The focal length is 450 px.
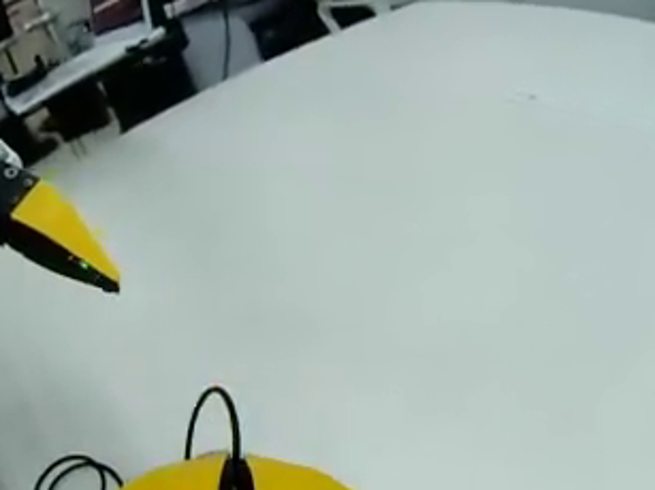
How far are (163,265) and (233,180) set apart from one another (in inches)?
4.60

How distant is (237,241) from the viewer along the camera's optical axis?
31.7 centimetres

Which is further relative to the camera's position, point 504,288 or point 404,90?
point 404,90

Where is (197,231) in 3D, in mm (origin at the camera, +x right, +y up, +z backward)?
(-99, 10, -336)

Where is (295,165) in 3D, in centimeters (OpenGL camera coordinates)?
(-2.7, 7.0, -39.4)

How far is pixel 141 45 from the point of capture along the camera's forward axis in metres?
0.584

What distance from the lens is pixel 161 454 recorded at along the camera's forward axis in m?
0.188

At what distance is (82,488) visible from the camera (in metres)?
0.173

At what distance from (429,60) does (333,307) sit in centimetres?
44.8

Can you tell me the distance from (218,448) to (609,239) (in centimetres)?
26.1

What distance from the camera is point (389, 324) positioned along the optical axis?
9.32 inches

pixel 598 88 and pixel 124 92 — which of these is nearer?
pixel 598 88

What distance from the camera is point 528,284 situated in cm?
24.1

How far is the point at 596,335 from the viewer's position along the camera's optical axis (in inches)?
8.07

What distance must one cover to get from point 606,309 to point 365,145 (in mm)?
254

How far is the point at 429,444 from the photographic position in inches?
7.09

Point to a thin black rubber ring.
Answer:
(214, 418)

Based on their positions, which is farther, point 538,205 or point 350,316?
point 538,205
